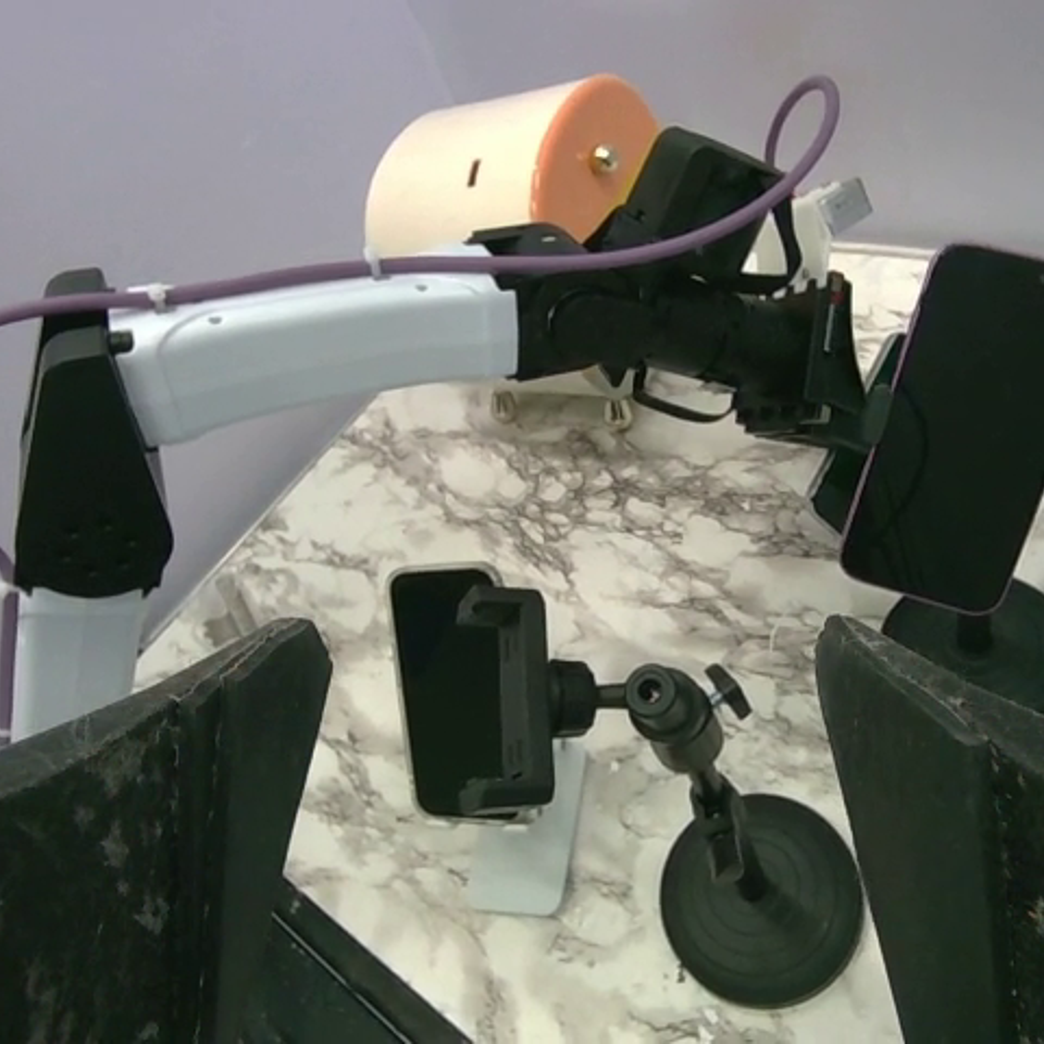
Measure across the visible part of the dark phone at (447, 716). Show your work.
True size: about 14.5 cm
Endpoints: (442, 568), (451, 816)
Apparent size = sqrt((451 - 442)^2 + (816 - 568)^2) = 248 px
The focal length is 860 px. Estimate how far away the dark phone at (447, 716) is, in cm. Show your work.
Depth = focal length * true size / apparent size = 860 * 14.5 / 248 = 50.3 cm
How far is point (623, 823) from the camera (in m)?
0.53
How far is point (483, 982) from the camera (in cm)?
50.0
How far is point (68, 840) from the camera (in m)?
0.08
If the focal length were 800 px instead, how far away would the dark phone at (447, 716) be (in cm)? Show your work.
Depth = focal length * true size / apparent size = 800 * 14.5 / 248 = 46.8 cm
